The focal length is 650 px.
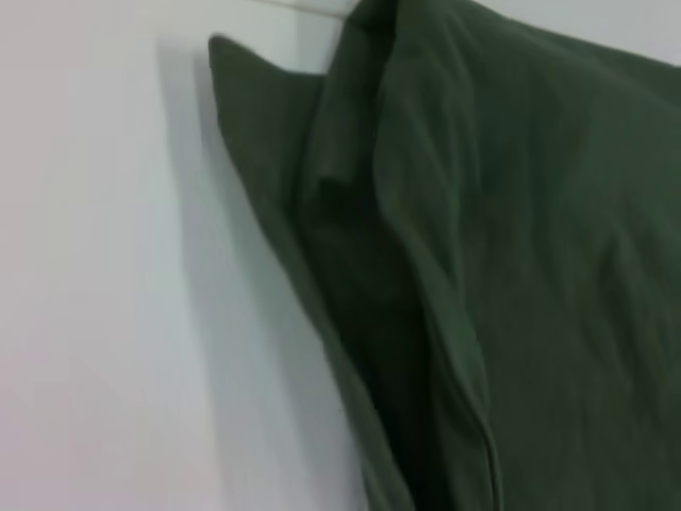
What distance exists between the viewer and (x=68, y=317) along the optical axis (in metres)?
0.202

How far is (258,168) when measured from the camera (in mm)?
242

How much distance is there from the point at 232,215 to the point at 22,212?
6.8 cm

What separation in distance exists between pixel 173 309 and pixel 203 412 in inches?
1.39

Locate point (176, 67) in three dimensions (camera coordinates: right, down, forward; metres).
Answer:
(-0.061, -0.074, 0.253)

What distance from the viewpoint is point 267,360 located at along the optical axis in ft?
0.721

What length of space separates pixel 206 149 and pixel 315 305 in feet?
0.237

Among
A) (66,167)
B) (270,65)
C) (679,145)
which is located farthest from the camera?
(679,145)

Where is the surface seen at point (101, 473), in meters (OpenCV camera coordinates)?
(-0.067, 0.062, 0.189)

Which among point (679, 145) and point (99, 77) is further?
point (679, 145)

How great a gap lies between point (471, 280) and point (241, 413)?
0.348 feet

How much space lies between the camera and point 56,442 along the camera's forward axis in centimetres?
18.8

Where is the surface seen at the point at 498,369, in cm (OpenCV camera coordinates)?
(6.3, 4.2, 24.9)

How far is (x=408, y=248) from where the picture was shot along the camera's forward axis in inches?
9.35

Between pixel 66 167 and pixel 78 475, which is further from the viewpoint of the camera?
pixel 66 167

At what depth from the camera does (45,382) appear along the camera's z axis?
193 millimetres

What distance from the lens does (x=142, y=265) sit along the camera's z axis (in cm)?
21.7

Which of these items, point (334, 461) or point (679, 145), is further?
point (679, 145)

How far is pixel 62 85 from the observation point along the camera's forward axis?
232 mm

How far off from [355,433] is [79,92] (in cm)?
15.4

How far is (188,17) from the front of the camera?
26.5 cm

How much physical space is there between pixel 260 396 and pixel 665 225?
214 mm

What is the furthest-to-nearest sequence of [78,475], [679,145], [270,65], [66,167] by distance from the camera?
1. [679,145]
2. [270,65]
3. [66,167]
4. [78,475]
